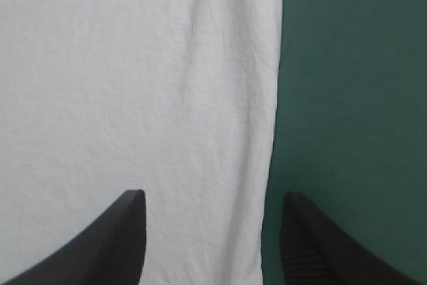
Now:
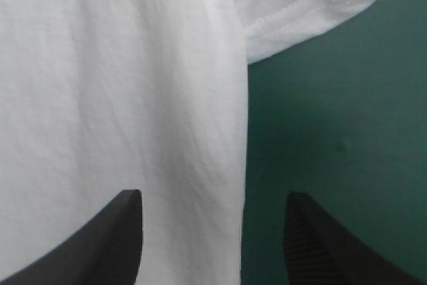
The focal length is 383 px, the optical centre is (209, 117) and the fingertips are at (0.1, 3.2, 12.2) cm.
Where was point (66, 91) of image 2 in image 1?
[184, 8]
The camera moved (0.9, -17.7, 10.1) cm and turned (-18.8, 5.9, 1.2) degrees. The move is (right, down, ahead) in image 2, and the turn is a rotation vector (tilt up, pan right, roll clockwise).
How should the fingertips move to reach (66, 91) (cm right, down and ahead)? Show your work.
In image 1: (184, 8)
Lens distortion: small
With the camera's turn undone = (184, 8) rotated by (18.8, -5.9, -1.2) degrees = (132, -150)
Parallax in y = -150 - 91 = -241 px
Pixels from centre = -150 - 117 = -267 px
Depth = (focal length * move down - pixels from centre * move ahead) / parallax = (383 * (-17.7) - (-267) * 10.1) / (-241) = (-6779.1 - (-2696.7)) / (-241) = -4082.4 / (-241) = 16.9 cm
Right of the camera = (x - centre x) * depth / focal length = (66 - 209) * 16.9 / 383 = -6.3 cm
Down from the camera = (y - centre y) * depth / focal length = (91 - 117) * 16.9 / 383 = -1.1 cm
Offset = (right, down, depth) - fingertips = (-6.3, -1.1, 16.9) - (0.1, 3.2, 12.2) = (-6.4, -4.3, 4.7) cm
Would the fingertips close on that exact spot? no
